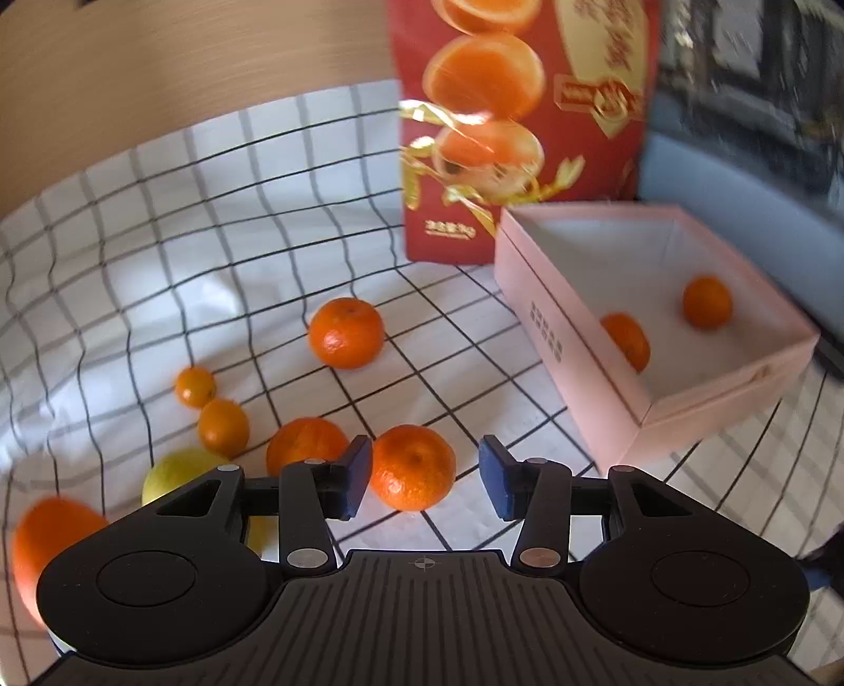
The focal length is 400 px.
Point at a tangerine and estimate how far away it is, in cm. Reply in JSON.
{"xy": [412, 467], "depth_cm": 17.3}
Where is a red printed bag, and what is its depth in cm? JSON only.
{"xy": [517, 132], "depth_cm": 26.7}
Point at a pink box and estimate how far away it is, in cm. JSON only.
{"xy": [575, 338], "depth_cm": 21.3}
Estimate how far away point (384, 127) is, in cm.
31.5
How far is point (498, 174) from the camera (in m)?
0.289
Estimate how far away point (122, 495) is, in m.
0.189
